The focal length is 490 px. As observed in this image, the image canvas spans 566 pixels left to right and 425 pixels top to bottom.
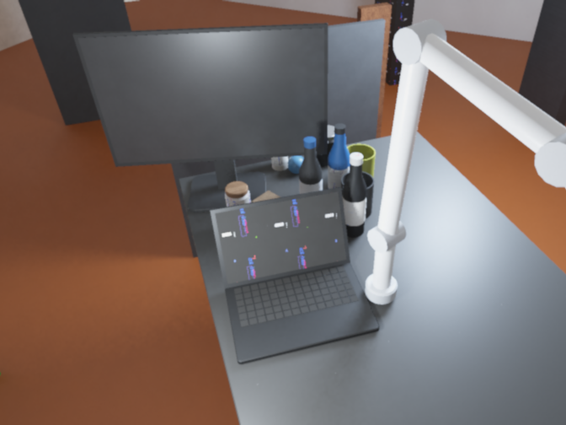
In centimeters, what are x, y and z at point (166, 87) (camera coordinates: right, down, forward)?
(-28.5, -30.7, 121.7)

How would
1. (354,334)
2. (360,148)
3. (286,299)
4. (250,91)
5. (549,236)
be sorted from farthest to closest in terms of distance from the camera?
(549,236) > (360,148) > (250,91) > (286,299) > (354,334)

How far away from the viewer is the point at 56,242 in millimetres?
2253

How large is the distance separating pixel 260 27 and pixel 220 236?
1.611ft

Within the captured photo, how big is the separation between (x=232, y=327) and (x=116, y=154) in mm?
597

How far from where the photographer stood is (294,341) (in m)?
1.002

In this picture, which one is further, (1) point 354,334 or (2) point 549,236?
(2) point 549,236

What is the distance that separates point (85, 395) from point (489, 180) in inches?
80.24

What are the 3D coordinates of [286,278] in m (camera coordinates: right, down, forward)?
(0.009, 0.155, 1.137)

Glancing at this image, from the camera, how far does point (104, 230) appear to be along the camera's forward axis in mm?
2299

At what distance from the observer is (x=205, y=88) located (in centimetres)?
122.2

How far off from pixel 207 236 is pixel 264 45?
0.499 m

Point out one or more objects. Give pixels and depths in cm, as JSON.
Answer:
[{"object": "bottle", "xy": [338, 158], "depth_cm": 127.2}, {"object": "ball", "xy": [295, 164], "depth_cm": 145.0}, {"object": "laptop", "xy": [289, 275], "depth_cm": 114.6}]

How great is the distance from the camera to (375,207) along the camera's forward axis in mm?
1342

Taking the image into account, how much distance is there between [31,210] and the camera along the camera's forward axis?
244.7cm

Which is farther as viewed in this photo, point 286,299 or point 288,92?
point 288,92

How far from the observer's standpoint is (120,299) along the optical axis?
1.965 meters

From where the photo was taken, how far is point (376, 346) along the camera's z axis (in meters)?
0.993
